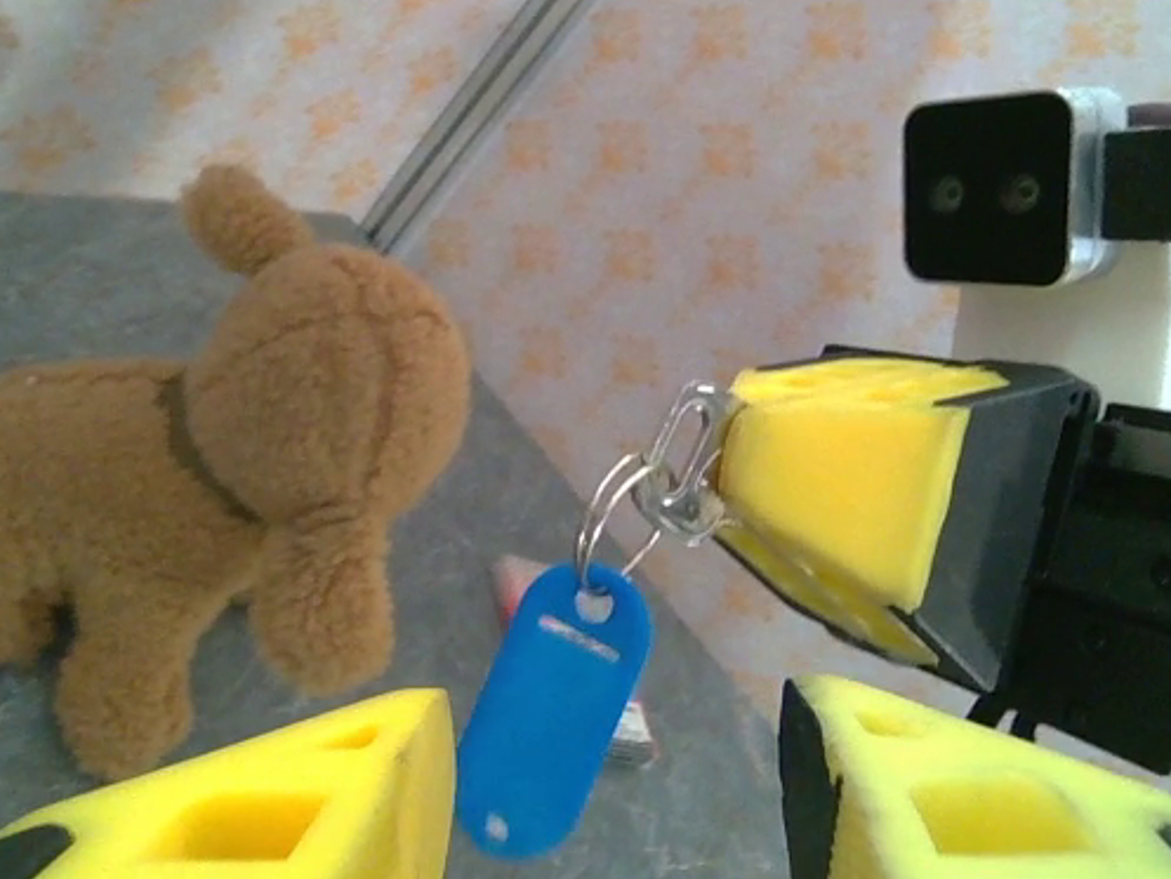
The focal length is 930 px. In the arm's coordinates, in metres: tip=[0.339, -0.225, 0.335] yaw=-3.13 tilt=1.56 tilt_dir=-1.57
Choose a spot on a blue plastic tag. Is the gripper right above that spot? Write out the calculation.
Blue plastic tag: pixel (552, 724)
Spot straight below the gripper: below the picture
Offset right in the picture: about 0.007 m
Offset up in the picture: about 0.021 m
Picture right, in the arm's axes = (cos(yaw), sin(yaw)) = (cos(-3.13), sin(-3.13)) = (-1.000, -0.012)
Picture up, in the arm's axes = (-sin(yaw), cos(yaw)) = (0.012, -1.000)
Move = offset right * picture right + offset up * picture up = 0.007 * (-1.000, -0.012) + 0.021 * (0.012, -1.000) = (-0.007, -0.021) m
New position = tip + move = (0.339, -0.225) + (-0.007, -0.021) = (0.332, -0.246) m
Length of the move = sqrt((-0.007)^2 + (-0.021)^2) = 0.022 m
Lined up (within 0.02 m)? 0.022 >= 0.02, so no
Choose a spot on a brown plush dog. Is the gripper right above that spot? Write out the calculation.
Brown plush dog: pixel (199, 477)
Spot straight below the gripper: below the picture
Offset right in the picture: about -0.048 m
Offset up in the picture: about 0.232 m
Picture right, in the arm's axes = (cos(yaw), sin(yaw)) = (cos(-3.13), sin(-3.13)) = (-1.000, -0.012)
Picture up, in the arm's axes = (-sin(yaw), cos(yaw)) = (0.012, -1.000)
Move = offset right * picture right + offset up * picture up = -0.048 * (-1.000, -0.012) + 0.232 * (0.012, -1.000) = (0.051, -0.231) m
New position = tip + move = (0.339, -0.225) + (0.051, -0.231) = (0.390, -0.456) m
Length of the move = sqrt(0.051^2 + (-0.231)^2) = 0.237 m
Lined up (within 0.02 m)? 0.237 >= 0.02, so no
